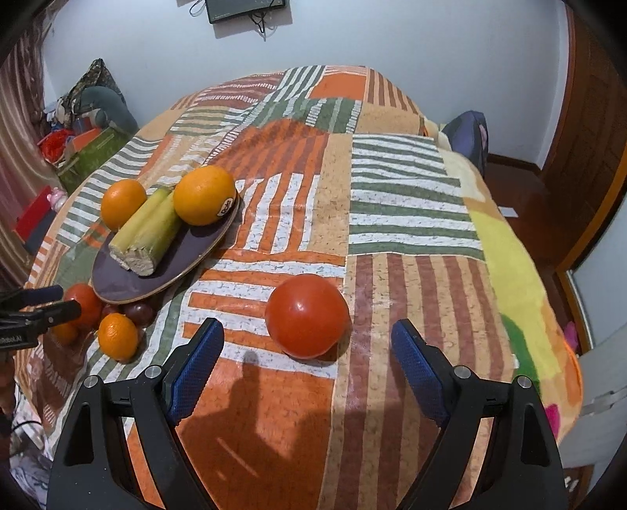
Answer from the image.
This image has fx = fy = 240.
Operator: Is the red tomato near 308,317 more than 20 mm wide, edge to edge? True or false?
Robot: True
Operator: How far does the camera sit from the red tomato near 308,317?
Robot: 121 mm, roughly.
Operator: need distance the dark purple plate near 116,285 to the red tomato near 308,317
Robot: The distance is about 198 mm.
